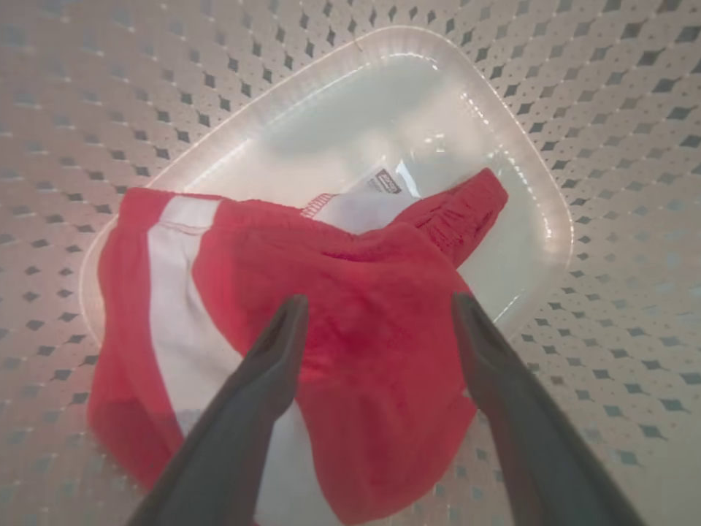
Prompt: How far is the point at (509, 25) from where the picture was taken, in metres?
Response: 0.152 m or so.

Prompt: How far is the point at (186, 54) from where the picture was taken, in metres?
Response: 0.165 m or so.

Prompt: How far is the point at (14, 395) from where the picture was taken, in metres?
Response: 0.146 m or so.

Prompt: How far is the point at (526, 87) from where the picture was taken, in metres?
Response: 0.167 m or so.

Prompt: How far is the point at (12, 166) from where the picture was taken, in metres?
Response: 0.148 m or so.

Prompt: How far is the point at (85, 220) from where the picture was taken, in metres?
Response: 0.189 m or so.

